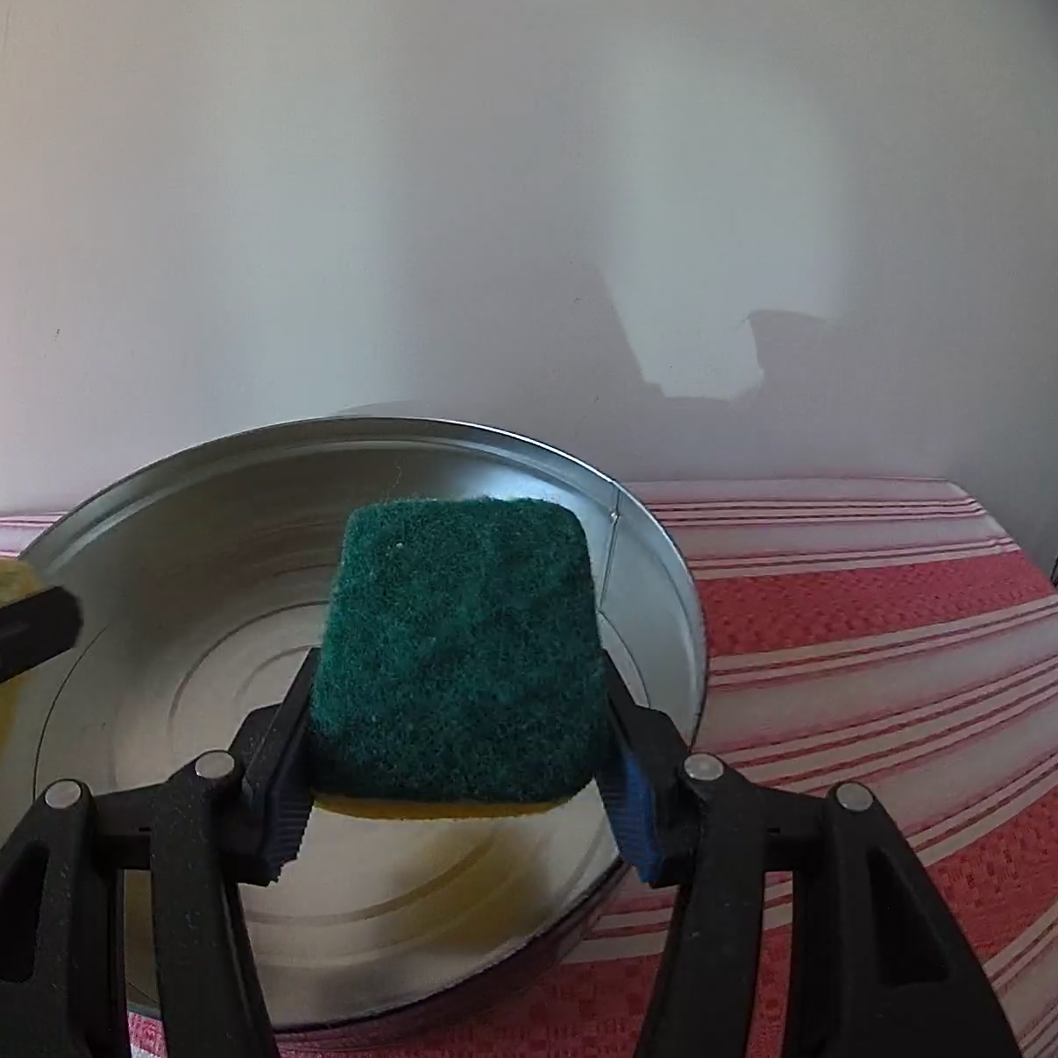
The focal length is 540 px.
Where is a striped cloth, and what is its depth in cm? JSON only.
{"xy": [884, 640], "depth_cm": 17.9}
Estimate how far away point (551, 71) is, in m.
0.199
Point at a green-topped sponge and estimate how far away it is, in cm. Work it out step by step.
Location: (460, 676)
Endpoints: (320, 659), (600, 656)
Size in pixels = sqrt((600 - 320)^2 + (659 - 656)^2) = 280 px
True size: about 5.3 cm
Distance from the camera = focal length * true size / size in pixels = 540 * 5.3 / 280 = 10.2 cm
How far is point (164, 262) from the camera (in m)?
0.257
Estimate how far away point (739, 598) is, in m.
0.214
